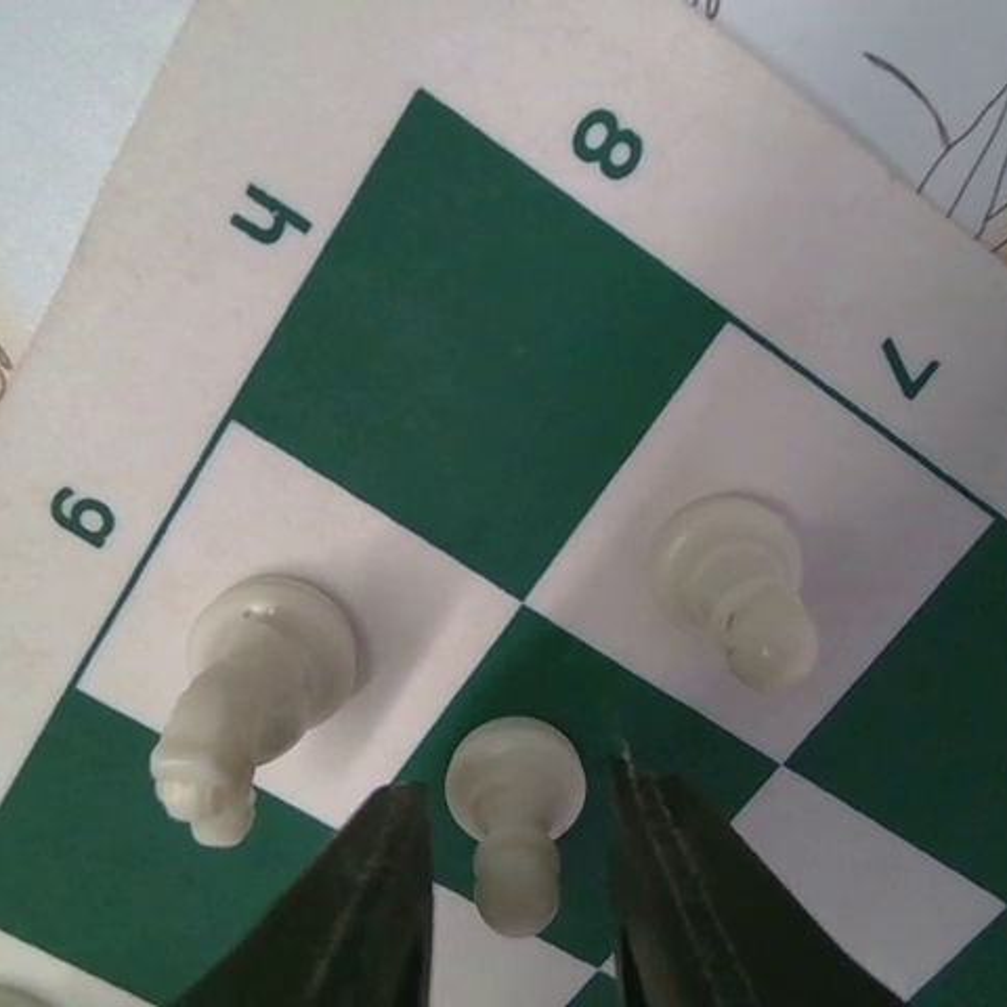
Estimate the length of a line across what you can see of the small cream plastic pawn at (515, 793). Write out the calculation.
Real size ≈ 2.3 cm
Opposite edges: (515, 716), (515, 936)
Size in pixels = 936 − 716 = 220 px
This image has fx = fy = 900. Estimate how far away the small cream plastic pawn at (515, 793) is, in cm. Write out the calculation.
Depth = focal length × real size ÷ size in pixels = 900 × 2.3 ÷ 220 = 9.4 cm
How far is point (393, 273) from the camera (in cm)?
8.8
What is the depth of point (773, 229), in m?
0.087
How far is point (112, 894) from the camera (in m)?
0.111
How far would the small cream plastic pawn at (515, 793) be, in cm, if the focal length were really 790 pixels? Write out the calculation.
Depth = focal length × real size ÷ size in pixels = 790 × 2.3 ÷ 220 = 8.3 cm
